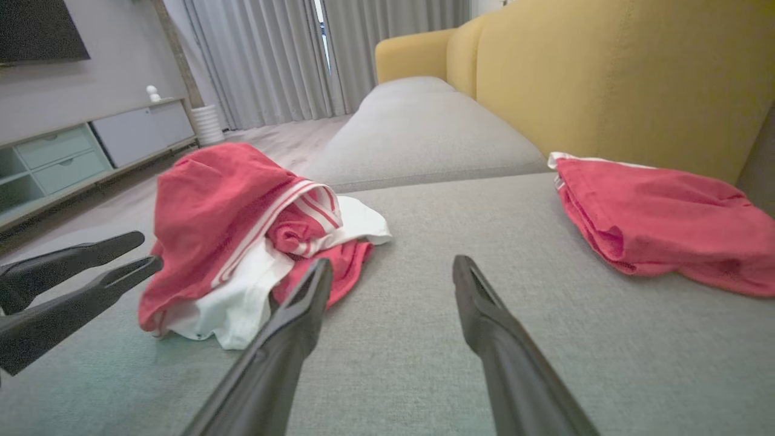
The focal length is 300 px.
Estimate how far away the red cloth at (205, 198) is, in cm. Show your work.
Actual size ≈ 9.3 cm
Opposite edges: (184, 157), (238, 261)
Size in pixels = √((238 − 184)² + (261 − 157)²) = 117 px
Distance from the camera = focal length × actual size / size in pixels = 300 × 9.3 / 117 = 23.8 cm
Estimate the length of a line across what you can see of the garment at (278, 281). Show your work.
Actual size ≈ 18.9 cm
Opposite edges: (181, 335), (385, 223)
Size in pixels = √((385 − 181)² + (335 − 223)²) = 233 px
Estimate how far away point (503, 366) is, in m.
0.07
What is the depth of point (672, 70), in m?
0.43
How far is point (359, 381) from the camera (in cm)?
18.1
